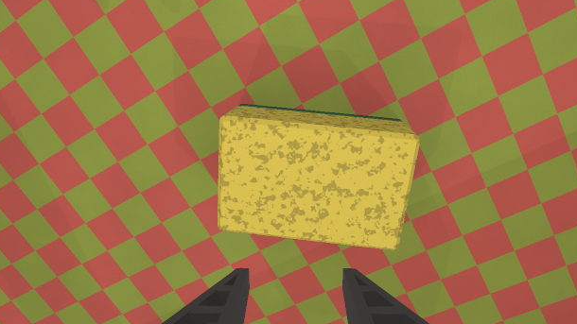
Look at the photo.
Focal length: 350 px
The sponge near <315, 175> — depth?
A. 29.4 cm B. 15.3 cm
B.
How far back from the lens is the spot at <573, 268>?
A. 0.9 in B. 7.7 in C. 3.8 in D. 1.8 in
B.
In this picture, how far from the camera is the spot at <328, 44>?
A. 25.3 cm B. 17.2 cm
B.
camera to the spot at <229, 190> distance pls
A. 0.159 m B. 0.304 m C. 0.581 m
A.
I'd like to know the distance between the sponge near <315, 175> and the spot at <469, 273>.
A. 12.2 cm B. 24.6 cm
A.
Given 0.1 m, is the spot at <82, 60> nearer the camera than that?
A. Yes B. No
B.
